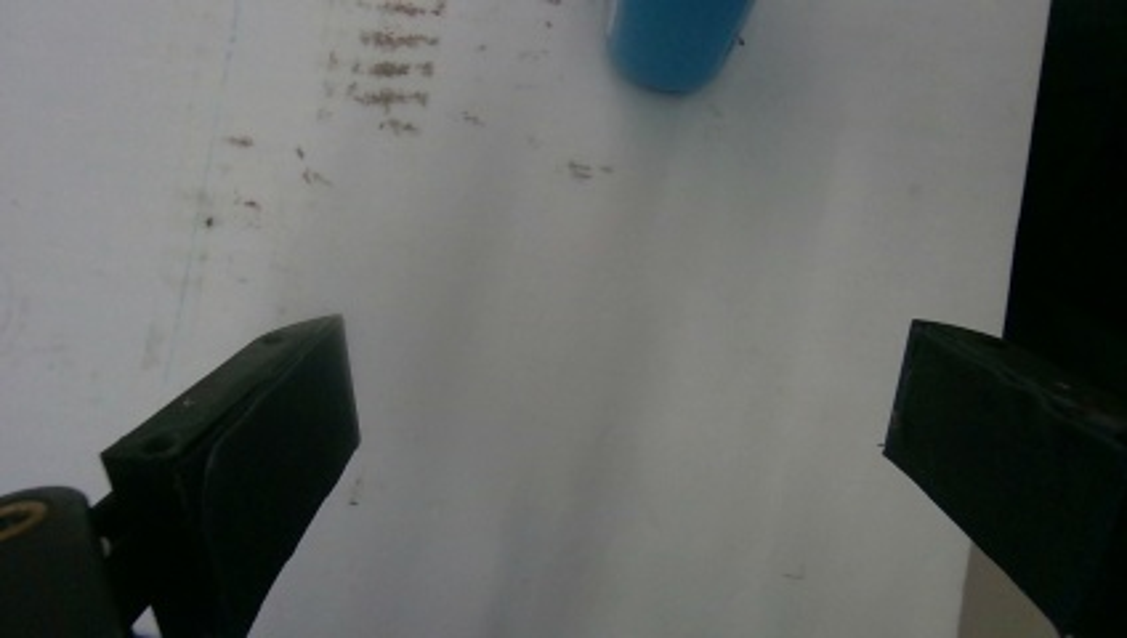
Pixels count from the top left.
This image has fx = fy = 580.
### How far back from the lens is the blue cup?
~18.4 cm.

